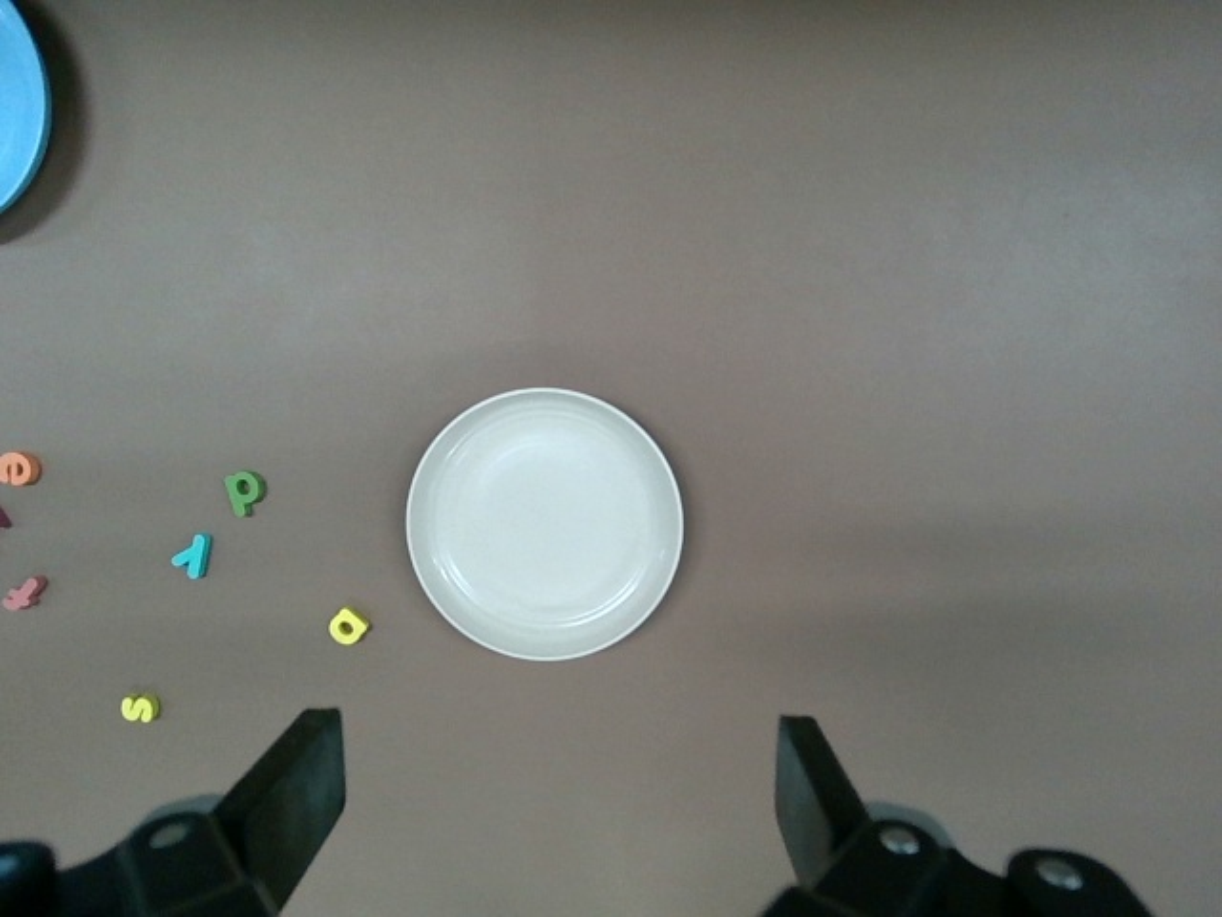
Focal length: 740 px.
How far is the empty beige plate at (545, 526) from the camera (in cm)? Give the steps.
Actual size ≈ 19.9 cm
Edge pixels: (405, 524), (684, 524)
Size in the image = 684 − 405 = 279 px
Distance from the camera = focal length × actual size / size in the image = 740 × 19.9 / 279 = 52.8 cm
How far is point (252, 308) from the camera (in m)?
0.544
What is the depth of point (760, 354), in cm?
53.5
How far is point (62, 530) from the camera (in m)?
0.568
